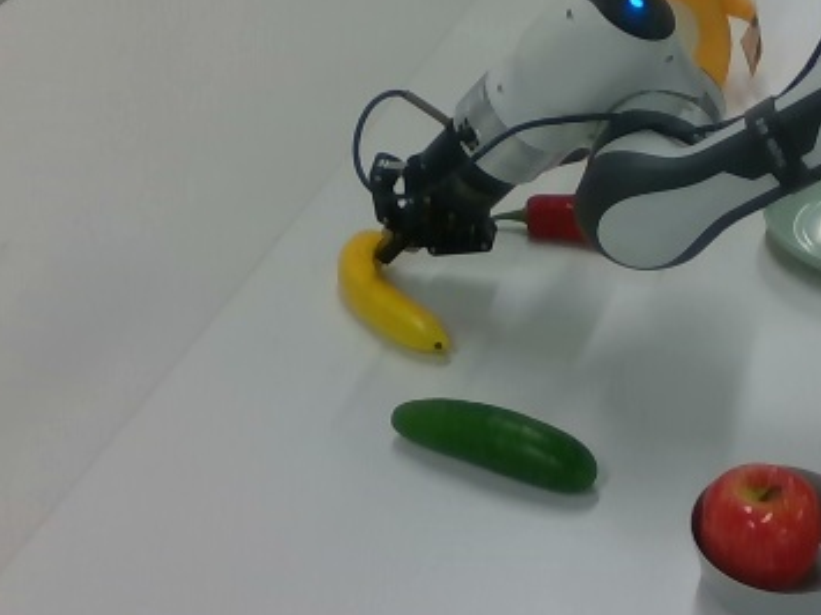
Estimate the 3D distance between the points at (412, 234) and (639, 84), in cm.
27.0
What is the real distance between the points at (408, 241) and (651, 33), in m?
0.32
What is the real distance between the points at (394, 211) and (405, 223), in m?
0.01
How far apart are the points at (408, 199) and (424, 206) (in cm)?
1.8
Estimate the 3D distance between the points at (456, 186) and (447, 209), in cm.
5.3
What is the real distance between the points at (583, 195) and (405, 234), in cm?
25.7
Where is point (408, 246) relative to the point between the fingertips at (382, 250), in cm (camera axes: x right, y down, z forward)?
2.4, -0.3, -2.2
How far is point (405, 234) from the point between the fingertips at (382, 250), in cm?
3.7
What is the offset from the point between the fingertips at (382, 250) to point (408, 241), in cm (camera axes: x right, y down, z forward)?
2.4, -0.7, -3.4
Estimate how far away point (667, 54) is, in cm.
101.5
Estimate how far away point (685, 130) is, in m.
1.02
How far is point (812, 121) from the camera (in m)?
0.93
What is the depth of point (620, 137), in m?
1.02
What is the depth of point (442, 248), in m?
1.22
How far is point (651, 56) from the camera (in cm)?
100.5
